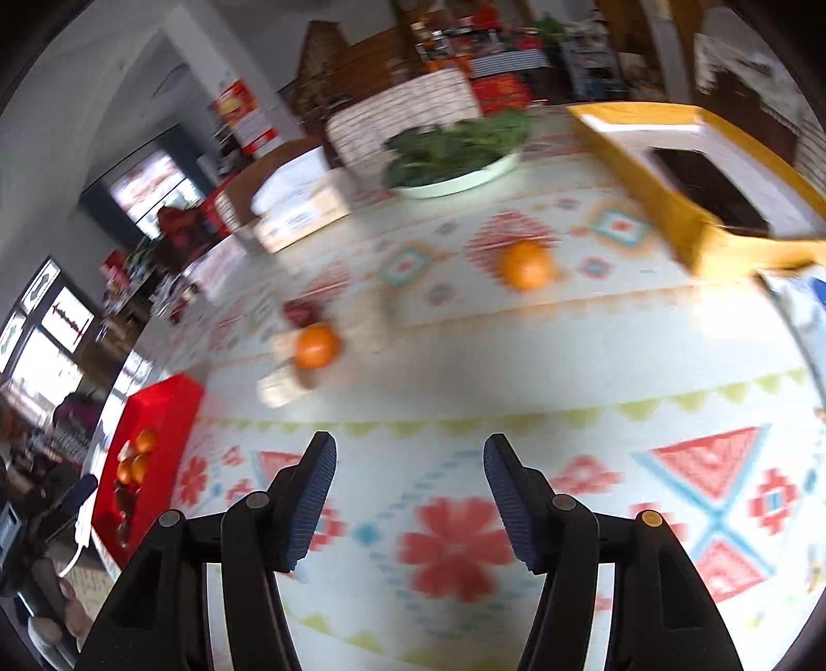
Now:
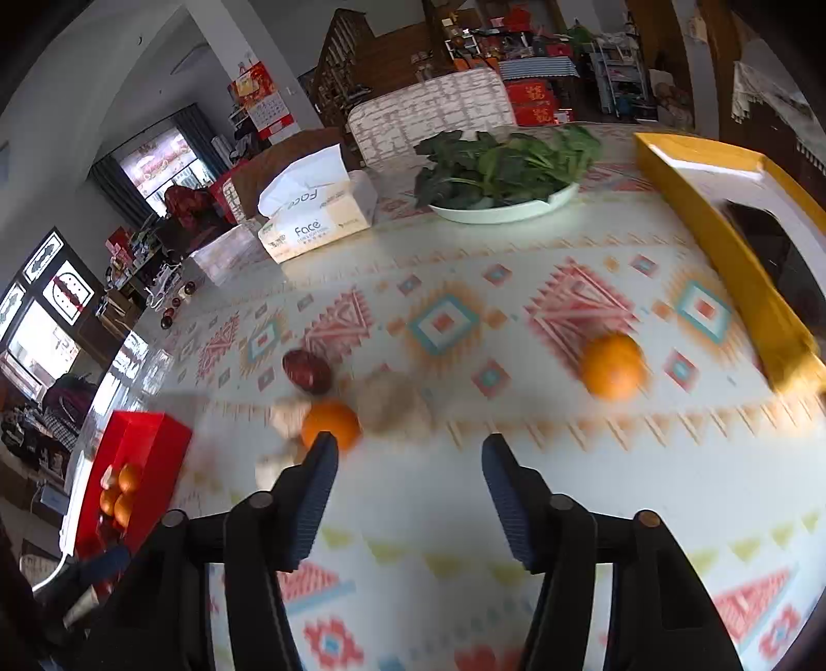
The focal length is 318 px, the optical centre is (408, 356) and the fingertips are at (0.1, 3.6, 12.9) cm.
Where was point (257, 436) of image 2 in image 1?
[261, 373]
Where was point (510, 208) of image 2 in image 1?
[456, 180]
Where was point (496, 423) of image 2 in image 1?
[443, 320]
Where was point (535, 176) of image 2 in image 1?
[475, 152]
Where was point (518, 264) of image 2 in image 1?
[463, 219]
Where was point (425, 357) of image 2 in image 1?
[391, 290]
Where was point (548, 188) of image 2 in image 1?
[486, 160]
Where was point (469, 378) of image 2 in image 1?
[423, 297]
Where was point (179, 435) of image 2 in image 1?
[193, 393]
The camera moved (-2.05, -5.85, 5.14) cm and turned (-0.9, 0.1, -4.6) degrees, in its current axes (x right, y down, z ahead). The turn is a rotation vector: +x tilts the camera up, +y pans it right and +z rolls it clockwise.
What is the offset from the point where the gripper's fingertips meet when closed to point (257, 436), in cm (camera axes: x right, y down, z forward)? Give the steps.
In image 1: (261, 373)
Lens distortion: too large to triangulate
Depth by eye ≈ 21.5 cm
Right of the camera ≈ -11.3 cm
Down from the camera ≈ 6.0 cm
Offset = (right, down, depth) - fingertips = (-11.3, 6.0, 21.5) - (0.1, 3.6, 12.9) = (-11.4, 2.4, 8.6) cm
Between the fingers? no
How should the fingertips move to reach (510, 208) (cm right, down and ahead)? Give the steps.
In image 1: (456, 180)
Lens distortion: large, but it mostly cancels out here
Without the rotation = (456, 180) rotated by (0.9, -0.1, 4.6) degrees = (470, 178)
Disparity in x = 470 - 510 = -40 px
Pixels from centre = 470 - 408 = 62 px
Depth = (focal length * move right - pixels from centre * move ahead) / disparity = (318 * (-2.05) - 62 * 5.14) / (-40) = (-651.9 - 318.68) / (-40) = -970.58 / (-40) = 24.3 cm
Right of the camera ≈ 8.8 cm
Down from the camera ≈ -12.8 cm
Offset = (right, down, depth) - fingertips = (8.8, -12.8, 24.3) - (0.1, 3.6, 12.9) = (8.7, -16.4, 11.4) cm
Between the fingers? no
